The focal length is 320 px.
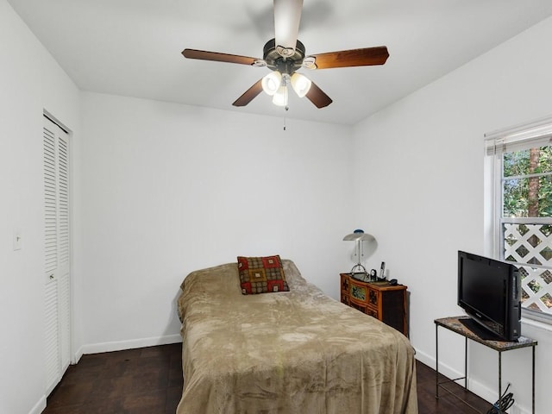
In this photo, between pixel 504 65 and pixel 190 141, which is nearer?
pixel 504 65

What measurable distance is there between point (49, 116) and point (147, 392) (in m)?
2.31

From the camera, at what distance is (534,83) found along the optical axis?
6.95ft

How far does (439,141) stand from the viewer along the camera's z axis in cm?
287

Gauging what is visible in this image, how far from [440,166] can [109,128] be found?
327 cm

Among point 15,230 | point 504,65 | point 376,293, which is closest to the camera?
point 15,230

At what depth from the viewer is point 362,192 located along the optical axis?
13.4 ft

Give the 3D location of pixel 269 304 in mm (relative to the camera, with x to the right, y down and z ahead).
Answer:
(-58, 877, 2861)

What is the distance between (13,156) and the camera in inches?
75.8

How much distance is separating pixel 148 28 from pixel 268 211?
7.52ft

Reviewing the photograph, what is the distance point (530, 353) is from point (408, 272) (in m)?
1.23

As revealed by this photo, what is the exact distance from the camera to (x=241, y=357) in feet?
5.84

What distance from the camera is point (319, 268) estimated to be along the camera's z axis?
411 centimetres

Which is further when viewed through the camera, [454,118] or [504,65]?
[454,118]

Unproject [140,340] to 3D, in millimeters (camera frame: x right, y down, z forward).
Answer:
(-1431, 1403, 3336)

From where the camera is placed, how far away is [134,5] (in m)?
1.91

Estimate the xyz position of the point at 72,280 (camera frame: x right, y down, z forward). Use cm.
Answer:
(-192, 69, 298)

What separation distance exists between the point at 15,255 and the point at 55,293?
0.89 metres

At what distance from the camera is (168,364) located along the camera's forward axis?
2.96 m

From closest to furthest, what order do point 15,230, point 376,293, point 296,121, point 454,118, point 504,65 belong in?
point 15,230 → point 504,65 → point 454,118 → point 376,293 → point 296,121

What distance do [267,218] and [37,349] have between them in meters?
2.44

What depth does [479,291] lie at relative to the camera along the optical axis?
2.23 metres

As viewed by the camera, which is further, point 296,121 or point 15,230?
point 296,121
